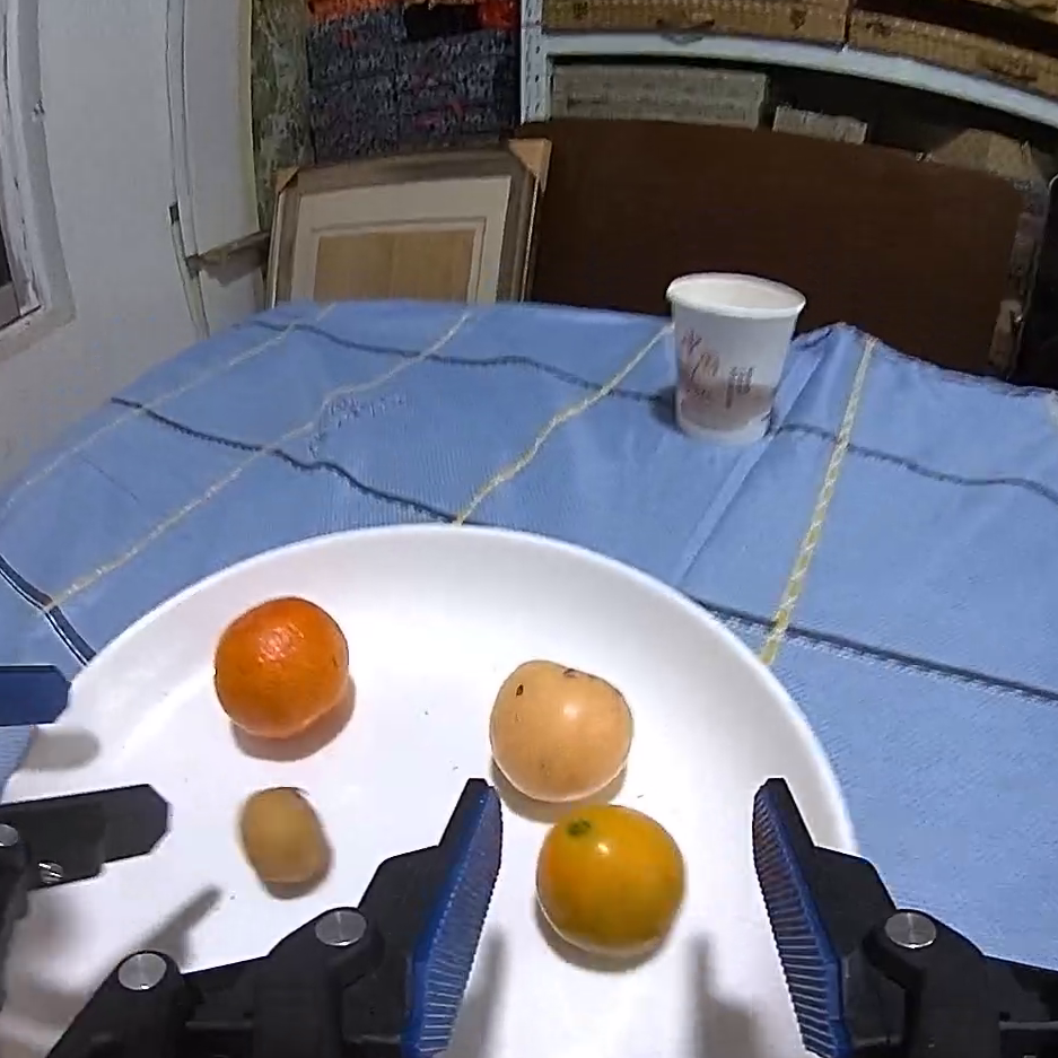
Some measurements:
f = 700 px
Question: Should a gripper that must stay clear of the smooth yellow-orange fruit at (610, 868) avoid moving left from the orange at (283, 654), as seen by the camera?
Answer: No

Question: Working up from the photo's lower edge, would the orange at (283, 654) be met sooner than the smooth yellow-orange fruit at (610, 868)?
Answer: No

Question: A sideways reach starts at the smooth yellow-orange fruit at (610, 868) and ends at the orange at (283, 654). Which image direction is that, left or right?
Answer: Left

